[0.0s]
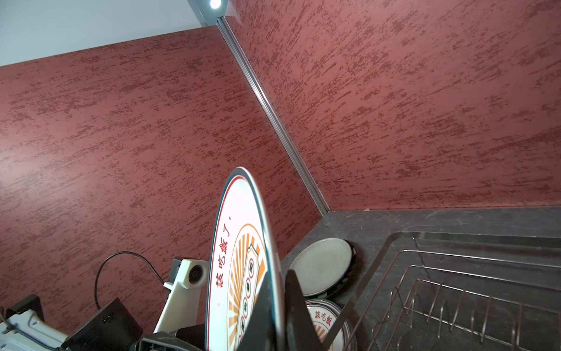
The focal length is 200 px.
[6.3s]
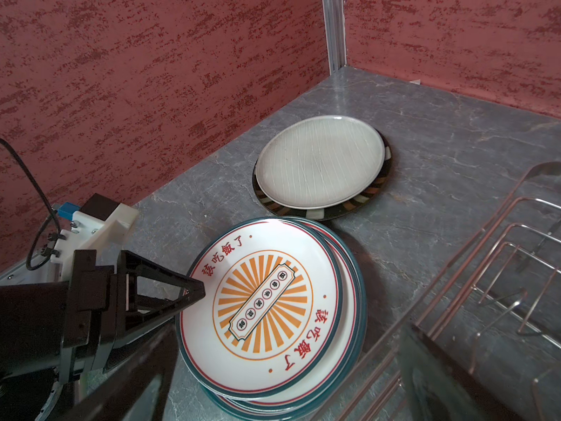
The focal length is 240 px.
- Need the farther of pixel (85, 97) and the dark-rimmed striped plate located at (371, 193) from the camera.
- Pixel (85, 97).
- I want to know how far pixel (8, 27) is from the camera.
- Around 32.9 centimeters.
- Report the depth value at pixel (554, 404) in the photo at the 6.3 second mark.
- Around 18.2 centimeters.
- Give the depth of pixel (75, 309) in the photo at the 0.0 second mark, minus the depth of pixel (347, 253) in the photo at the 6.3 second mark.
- 26.7 centimeters.
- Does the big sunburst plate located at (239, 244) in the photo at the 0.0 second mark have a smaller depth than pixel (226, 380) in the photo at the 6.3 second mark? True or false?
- True.
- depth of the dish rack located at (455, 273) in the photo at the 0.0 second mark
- Around 36.5 centimeters.
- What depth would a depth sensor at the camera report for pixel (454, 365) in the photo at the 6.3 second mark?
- Around 7.2 centimeters.
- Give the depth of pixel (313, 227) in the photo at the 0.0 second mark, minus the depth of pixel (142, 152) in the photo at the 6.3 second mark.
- 42.1 centimeters.
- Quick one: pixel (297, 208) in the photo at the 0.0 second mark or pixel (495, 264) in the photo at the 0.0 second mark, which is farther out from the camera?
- Pixel (297, 208) in the photo at the 0.0 second mark.
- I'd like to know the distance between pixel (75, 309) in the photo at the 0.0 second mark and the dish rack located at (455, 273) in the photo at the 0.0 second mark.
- Around 90.9 centimeters.
